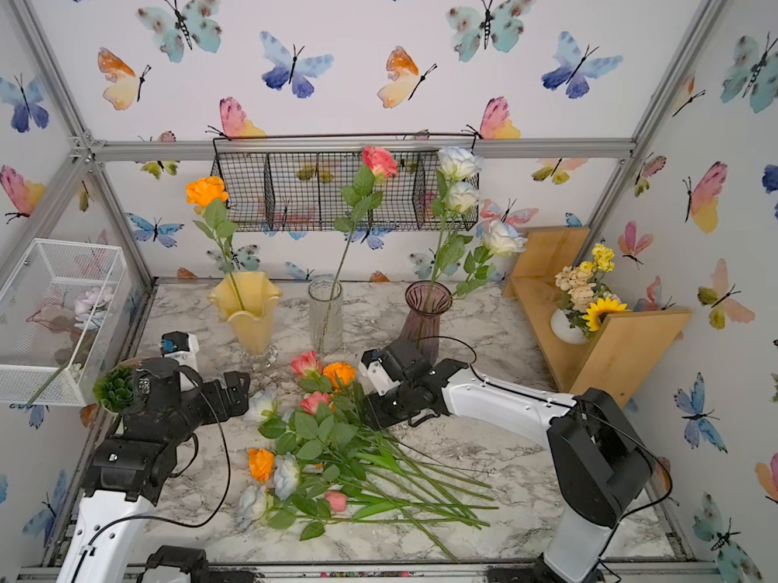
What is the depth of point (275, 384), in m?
1.023
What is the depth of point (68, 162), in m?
0.909
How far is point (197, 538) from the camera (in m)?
0.816
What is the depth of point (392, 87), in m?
0.881
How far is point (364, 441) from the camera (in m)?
0.898
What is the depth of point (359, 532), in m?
0.824
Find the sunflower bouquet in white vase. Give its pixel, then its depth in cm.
(578, 290), 88.5 cm
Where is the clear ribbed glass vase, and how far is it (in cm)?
(324, 299), 95.6 cm
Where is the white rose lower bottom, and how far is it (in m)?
(251, 505), 0.796 m
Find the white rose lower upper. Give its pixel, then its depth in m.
(286, 474), 0.835 m
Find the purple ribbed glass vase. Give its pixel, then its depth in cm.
(425, 300), 95.0 cm
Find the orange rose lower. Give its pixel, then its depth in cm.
(262, 461), 86.0 cm
